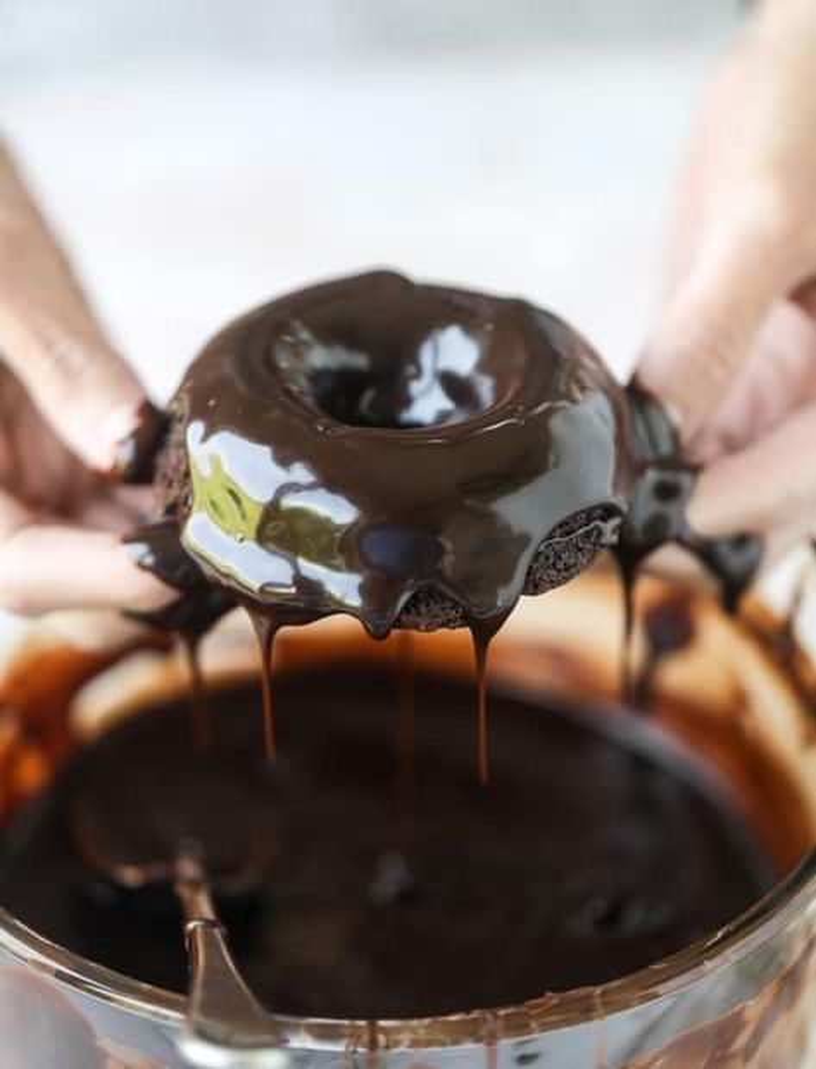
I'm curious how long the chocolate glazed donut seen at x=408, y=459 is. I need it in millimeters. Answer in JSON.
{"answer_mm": 90}
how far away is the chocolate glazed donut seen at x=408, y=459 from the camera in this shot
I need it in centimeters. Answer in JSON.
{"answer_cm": 40}
